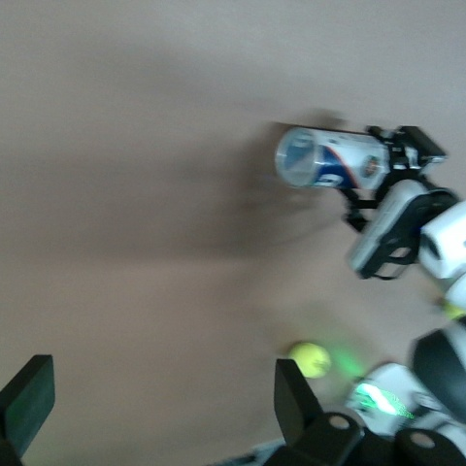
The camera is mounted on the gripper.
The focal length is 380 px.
1. Q: how far are the fingertips from the can seen at (321, 160) in centimeters?
33.2
